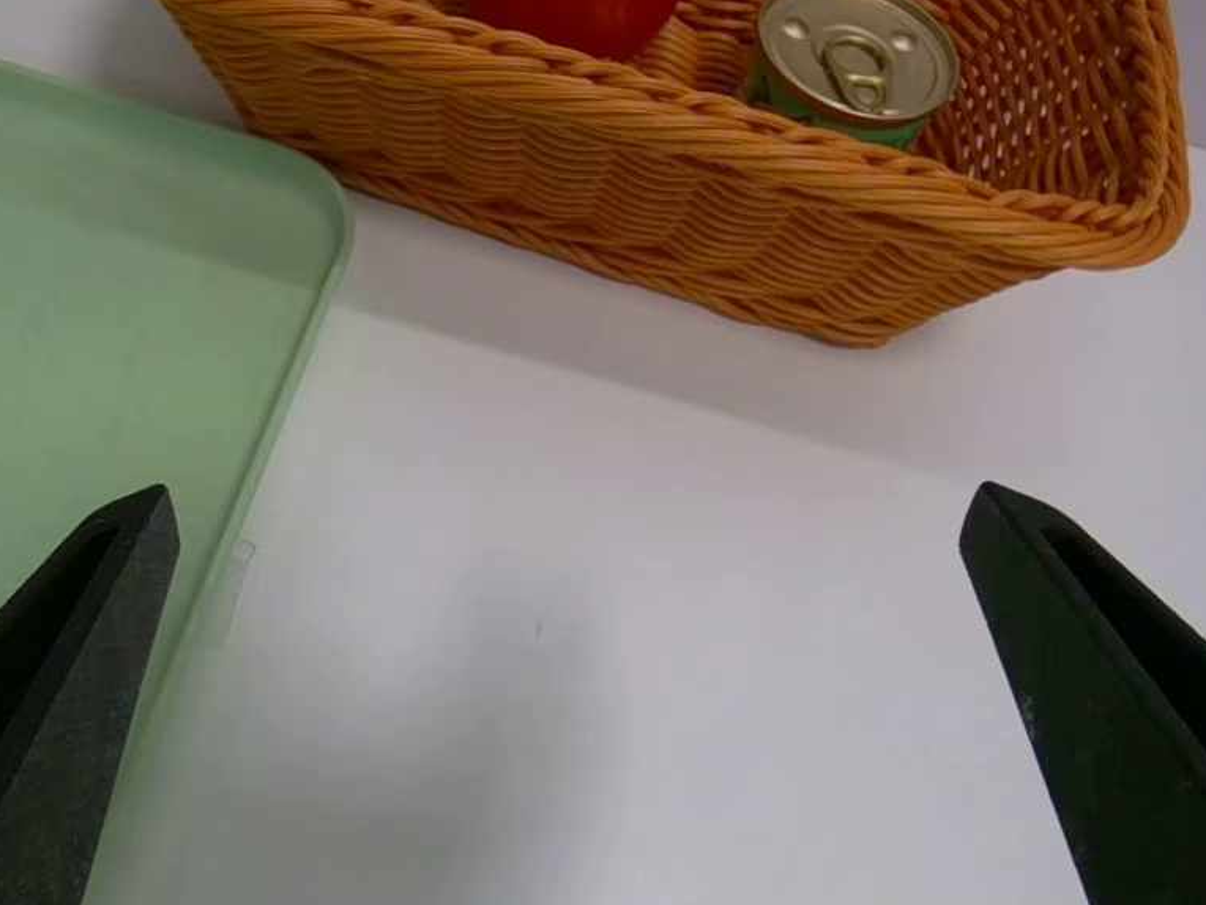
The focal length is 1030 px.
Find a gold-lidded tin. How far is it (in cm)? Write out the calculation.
Pixel: (858, 60)
Endpoints: (758, 37), (957, 81)
Size in pixels = sqrt((957 - 758)**2 + (81 - 37)**2) = 204 px
Real size ~ 6.6 cm
Depth = focal length * real size / size in pixels = 1030 * 6.6 / 204 = 33.3 cm
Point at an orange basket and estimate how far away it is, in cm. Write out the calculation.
Pixel: (606, 163)
Endpoints: (327, 166), (1186, 166)
Size in pixels = 1186 - 327 = 859 px
Real size ~ 24.0 cm
Depth = focal length * real size / size in pixels = 1030 * 24.0 / 859 = 28.8 cm
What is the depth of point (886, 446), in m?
0.320
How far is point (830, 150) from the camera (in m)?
0.244
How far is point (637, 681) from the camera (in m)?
0.269
